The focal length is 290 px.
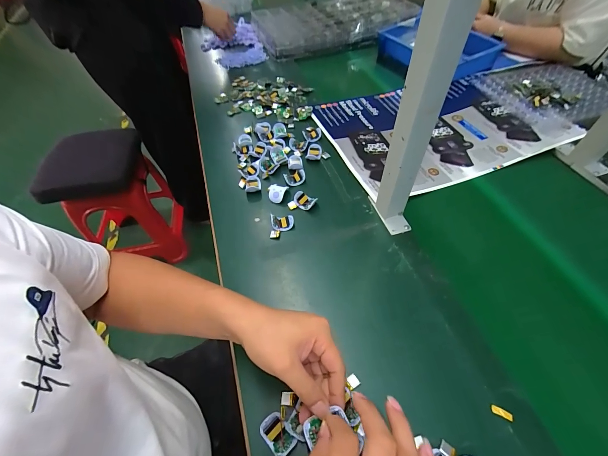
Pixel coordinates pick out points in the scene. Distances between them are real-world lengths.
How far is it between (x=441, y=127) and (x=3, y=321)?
2.633 feet

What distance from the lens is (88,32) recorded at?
70.1cm

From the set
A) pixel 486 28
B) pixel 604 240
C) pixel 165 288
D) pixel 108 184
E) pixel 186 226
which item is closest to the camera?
pixel 165 288

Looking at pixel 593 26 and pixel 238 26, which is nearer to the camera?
pixel 593 26

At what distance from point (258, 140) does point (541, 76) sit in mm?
781

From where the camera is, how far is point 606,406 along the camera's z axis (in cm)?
47.4

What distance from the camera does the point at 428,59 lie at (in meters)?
0.303

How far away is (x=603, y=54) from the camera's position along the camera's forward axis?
2.777 ft

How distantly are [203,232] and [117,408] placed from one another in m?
1.258

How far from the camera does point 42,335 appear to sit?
20.8cm

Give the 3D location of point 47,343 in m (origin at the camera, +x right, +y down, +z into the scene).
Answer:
(-0.184, 0.082, 0.208)

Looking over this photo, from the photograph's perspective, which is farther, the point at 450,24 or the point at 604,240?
the point at 604,240

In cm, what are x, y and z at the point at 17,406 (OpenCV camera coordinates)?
(-17.3, 10.8, 17.6)

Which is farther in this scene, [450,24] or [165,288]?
[165,288]

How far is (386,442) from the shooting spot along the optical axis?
22.1cm

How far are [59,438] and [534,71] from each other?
3.799 ft

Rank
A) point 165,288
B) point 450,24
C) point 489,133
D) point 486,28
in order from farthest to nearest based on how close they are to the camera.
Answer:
point 486,28 > point 489,133 > point 165,288 > point 450,24

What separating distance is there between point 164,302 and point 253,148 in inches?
16.82

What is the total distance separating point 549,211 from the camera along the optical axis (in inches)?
21.66

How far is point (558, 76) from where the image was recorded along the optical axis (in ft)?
2.572

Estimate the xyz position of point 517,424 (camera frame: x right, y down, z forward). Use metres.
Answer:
(0.250, 0.230, 0.341)

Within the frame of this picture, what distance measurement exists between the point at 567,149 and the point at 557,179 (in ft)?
0.320

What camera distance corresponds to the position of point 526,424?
0.337 meters
